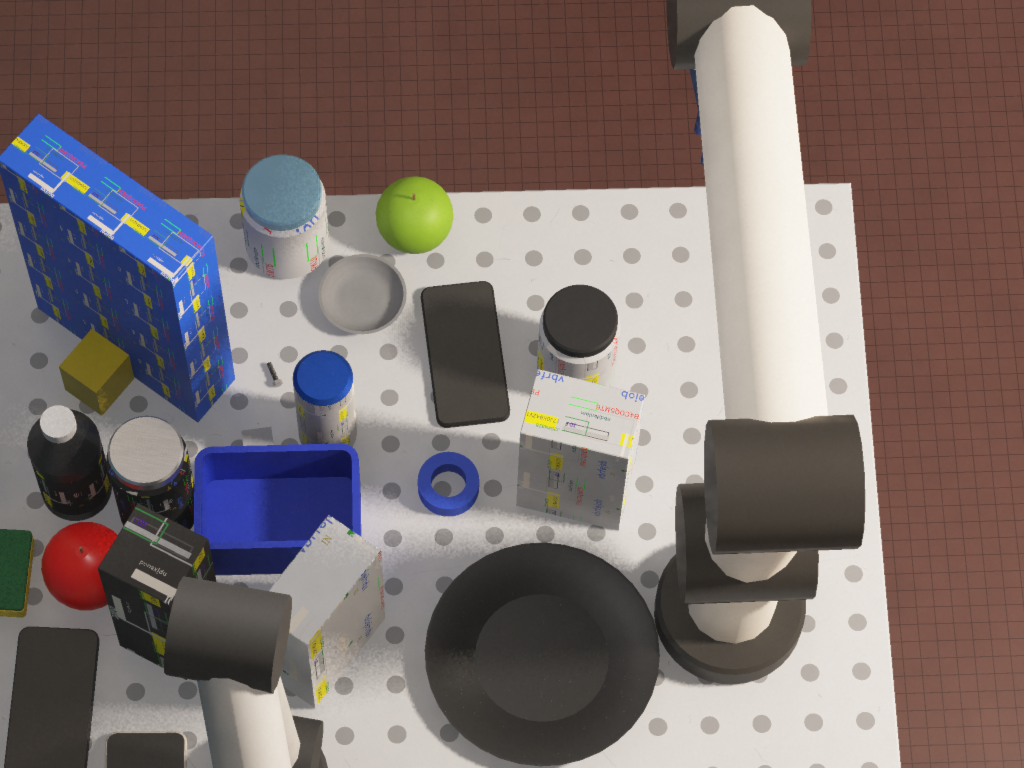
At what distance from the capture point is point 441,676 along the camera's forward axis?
2863 millimetres

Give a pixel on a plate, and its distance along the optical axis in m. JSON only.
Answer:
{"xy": [542, 654], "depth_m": 2.884}

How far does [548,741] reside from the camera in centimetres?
284.5

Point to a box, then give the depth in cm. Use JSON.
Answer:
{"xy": [119, 265], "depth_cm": 274.7}

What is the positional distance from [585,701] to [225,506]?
37.1 centimetres

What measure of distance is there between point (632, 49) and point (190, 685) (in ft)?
4.227

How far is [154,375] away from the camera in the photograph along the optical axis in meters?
2.939

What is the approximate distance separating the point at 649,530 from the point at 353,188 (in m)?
0.994

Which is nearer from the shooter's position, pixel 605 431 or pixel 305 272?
pixel 605 431

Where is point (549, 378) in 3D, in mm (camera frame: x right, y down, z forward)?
(32, -5, 2803)

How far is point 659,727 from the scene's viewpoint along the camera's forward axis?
2.863 meters

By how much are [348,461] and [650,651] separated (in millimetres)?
318

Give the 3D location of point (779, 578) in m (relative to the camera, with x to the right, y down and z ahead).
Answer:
(0.221, 0.161, 2.696)

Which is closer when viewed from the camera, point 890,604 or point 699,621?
point 699,621

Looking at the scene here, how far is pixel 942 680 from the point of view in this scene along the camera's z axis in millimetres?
3584

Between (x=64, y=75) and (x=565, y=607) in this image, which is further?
(x=64, y=75)

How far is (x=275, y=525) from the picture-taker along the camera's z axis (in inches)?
115.29

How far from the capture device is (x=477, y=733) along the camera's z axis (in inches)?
111.92

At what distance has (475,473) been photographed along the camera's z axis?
115.53 inches
